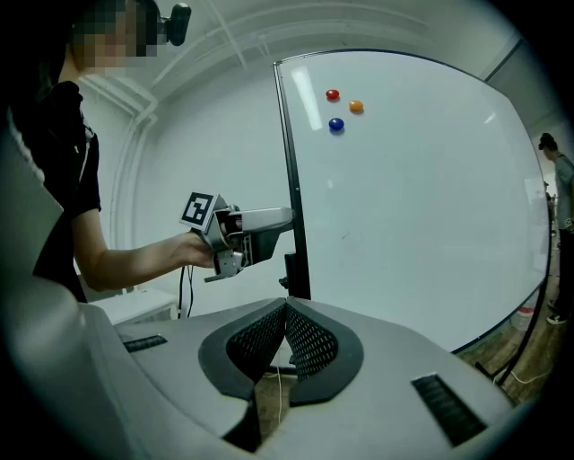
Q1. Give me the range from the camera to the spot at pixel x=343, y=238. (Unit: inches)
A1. 8.7

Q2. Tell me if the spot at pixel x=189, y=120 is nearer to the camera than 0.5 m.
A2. no

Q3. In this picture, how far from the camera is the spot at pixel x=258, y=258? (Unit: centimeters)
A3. 26.1

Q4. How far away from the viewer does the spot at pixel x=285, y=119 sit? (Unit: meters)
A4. 0.245

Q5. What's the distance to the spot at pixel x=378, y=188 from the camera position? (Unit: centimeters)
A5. 20.6

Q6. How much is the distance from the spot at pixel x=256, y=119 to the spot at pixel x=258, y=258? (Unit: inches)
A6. 46.6

